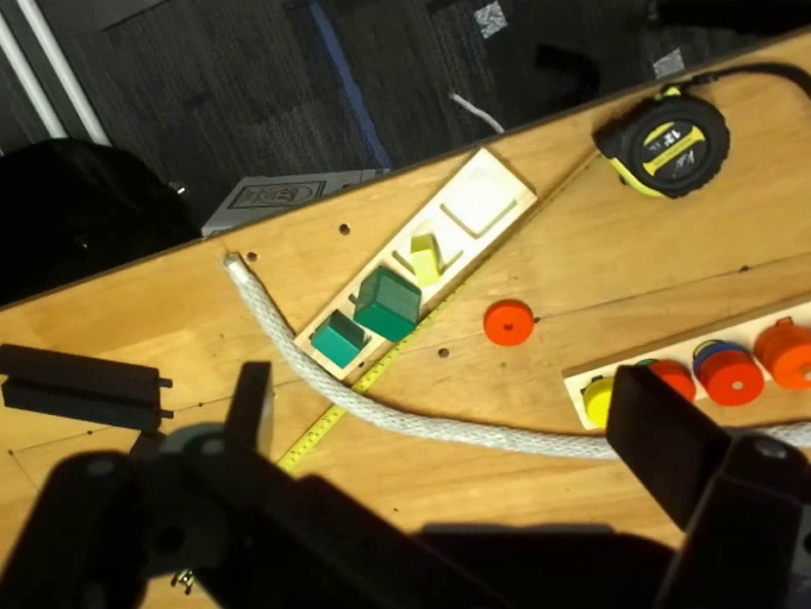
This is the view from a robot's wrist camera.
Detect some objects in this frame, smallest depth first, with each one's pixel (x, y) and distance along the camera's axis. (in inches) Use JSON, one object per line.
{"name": "black plastic part", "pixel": [622, 139], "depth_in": 15.5}
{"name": "orange wooden disc", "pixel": [731, 378], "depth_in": 17.6}
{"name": "green wooden block", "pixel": [387, 304], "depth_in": 17.8}
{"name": "wooden peg board", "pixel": [483, 199], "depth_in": 17.8}
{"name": "small yellow block", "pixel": [424, 257], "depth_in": 17.9}
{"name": "orange wooden disc", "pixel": [507, 323], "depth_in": 19.1}
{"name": "green wooden block", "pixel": [339, 338], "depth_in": 19.4}

